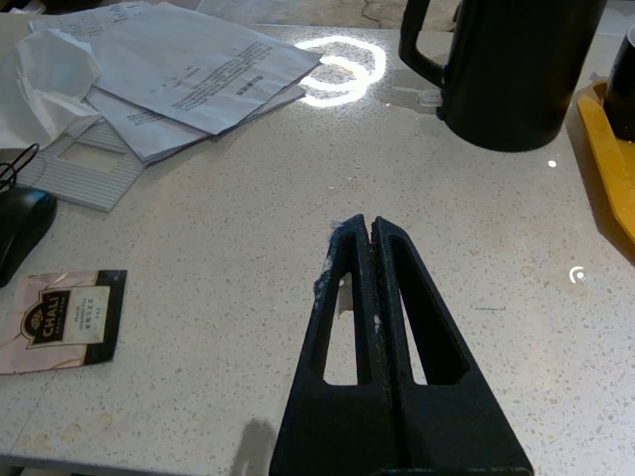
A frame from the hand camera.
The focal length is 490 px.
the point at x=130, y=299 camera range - 415 millimeters
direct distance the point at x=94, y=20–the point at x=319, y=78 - 366 millimeters
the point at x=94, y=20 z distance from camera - 724 millimeters
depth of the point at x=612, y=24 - 1677 millimeters
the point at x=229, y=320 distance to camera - 399 millimeters
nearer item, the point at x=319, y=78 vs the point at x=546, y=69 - the point at x=546, y=69
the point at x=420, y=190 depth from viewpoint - 489 millimeters
